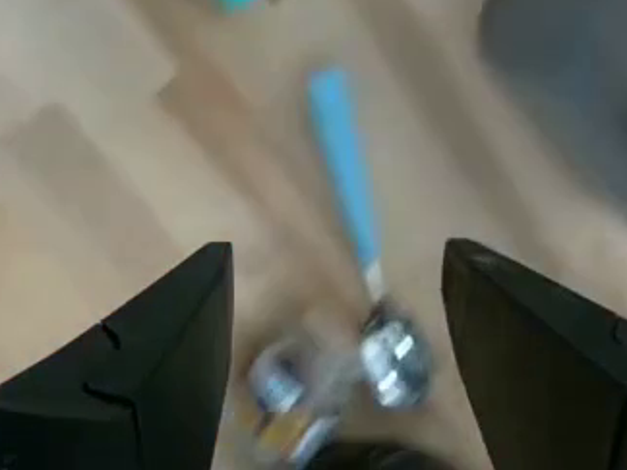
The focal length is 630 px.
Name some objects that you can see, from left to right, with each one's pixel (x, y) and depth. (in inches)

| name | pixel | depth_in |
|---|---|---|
| clear plastic object | [291, 401] | 10.0 |
| blue handled spoon | [397, 364] | 11.1 |

